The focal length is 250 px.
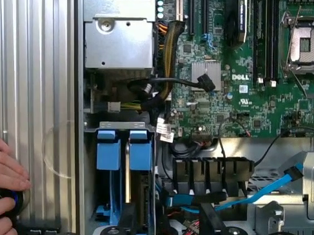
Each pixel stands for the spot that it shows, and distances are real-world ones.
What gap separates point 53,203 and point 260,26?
1.393ft

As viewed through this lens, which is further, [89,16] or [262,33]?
[262,33]

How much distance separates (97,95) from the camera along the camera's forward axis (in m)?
0.271

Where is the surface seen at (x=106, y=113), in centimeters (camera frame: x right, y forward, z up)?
(-5.9, 29.6, 0.5)

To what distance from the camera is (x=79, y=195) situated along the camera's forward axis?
23.4 cm

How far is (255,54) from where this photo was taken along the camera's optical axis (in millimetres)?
389

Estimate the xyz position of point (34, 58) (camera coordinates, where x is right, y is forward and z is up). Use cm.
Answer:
(-19.4, 39.3, 9.4)

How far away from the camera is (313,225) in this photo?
32.5cm

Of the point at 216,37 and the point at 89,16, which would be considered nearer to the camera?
the point at 89,16

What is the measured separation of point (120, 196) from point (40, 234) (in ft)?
0.664

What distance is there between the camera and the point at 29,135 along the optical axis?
40.0cm

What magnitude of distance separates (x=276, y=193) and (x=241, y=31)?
8.26 inches

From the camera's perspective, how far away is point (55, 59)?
1.305 ft

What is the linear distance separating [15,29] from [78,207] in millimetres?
313

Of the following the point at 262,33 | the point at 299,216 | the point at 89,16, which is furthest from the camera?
the point at 262,33

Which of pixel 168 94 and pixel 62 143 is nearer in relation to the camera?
pixel 168 94

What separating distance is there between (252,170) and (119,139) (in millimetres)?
177

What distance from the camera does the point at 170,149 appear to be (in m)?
0.391

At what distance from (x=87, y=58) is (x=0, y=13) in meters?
0.264

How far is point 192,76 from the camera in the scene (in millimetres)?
376

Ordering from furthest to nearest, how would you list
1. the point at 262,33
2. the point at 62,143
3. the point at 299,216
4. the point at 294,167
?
the point at 62,143 → the point at 262,33 → the point at 299,216 → the point at 294,167

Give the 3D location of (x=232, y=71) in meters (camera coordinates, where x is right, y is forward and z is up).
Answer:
(0.116, 0.393, 0.072)

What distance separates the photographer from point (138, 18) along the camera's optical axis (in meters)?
0.233
